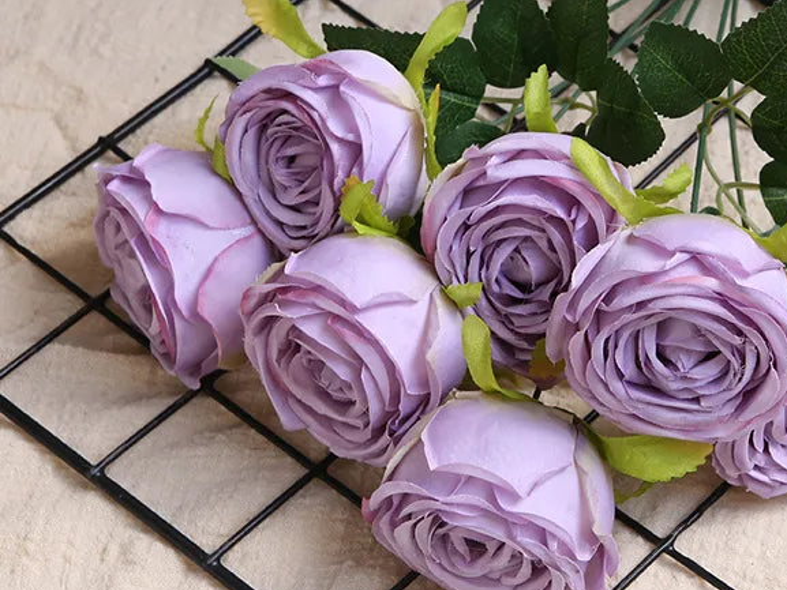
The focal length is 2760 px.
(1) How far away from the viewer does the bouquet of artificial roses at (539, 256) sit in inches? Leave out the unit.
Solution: 26.4
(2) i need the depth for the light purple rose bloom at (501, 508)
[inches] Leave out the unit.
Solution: 25.7
